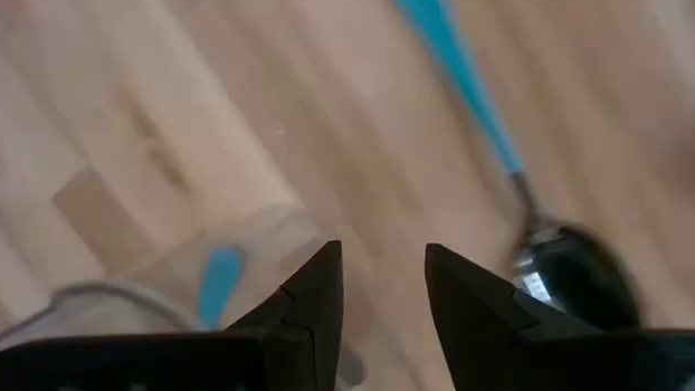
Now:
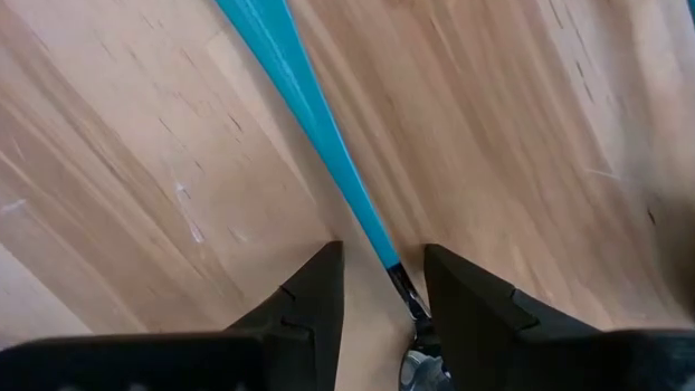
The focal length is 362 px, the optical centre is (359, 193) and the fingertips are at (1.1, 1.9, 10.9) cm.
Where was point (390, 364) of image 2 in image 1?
[506, 258]
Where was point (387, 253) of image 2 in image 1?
[512, 160]
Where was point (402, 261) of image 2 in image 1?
[521, 168]
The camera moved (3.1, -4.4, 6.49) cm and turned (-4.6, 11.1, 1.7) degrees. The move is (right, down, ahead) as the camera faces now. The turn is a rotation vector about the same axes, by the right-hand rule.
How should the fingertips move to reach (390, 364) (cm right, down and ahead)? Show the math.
In image 1: (506, 258)
Lens distortion: small
With the camera's turn undone = (506, 258) rotated by (4.6, -11.1, -1.7) degrees = (430, 222)
Parallax in y = 222 − 364 = -142 px
Pixels from centre = 222 − 193 = 29 px
Depth = (focal length × move down − pixels from centre × move ahead) ÷ parallax = (362 × (-4.4) − 29 × 6.49) ÷ (-142) = (-1592.8 − 188.21) ÷ (-142) = -1781.01 ÷ (-142) = 12.5 cm
Right of the camera = (x − centre x) × depth ÷ focal length = (390 − 359) × 12.5 ÷ 362 = 1.1 cm
Down from the camera = (y − centre y) × depth ÷ focal length = (364 − 193) × 12.5 ÷ 362 = 5.9 cm
From the fingertips = (right, down, depth) − fingertips = (1.1, 5.9, 12.5) − (1.1, 1.9, 10.9) = (0.0, 4.0, 1.6) cm
Between the fingers? no
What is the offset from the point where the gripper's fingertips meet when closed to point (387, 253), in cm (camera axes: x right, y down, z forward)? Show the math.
In image 1: (512, 160)
Lens distortion: small
With the camera's turn undone = (512, 160) rotated by (4.6, -11.1, -1.7) degrees = (434, 130)
Parallax in y = 130 − 253 = -123 px
Pixels from centre = 130 − 193 = -63 px
Depth = (focal length × move down − pixels from centre × move ahead) ÷ parallax = (362 × (-4.4) − (-63) × 6.49) ÷ (-123) = (-1592.8 − (-408.87)) ÷ (-123) = -1183.93 ÷ (-123) = 9.6 cm
Right of the camera = (x − centre x) × depth ÷ focal length = (387 − 359) × 9.6 ÷ 362 = 0.7 cm
Down from the camera = (y − centre y) × depth ÷ focal length = (253 − 193) × 9.6 ÷ 362 = 1.6 cm
From the fingertips = (right, down, depth) − fingertips = (0.7, 1.6, 9.6) − (1.1, 1.9, 10.9) = (-0.4, -0.3, -1.3) cm
Between the fingers? yes
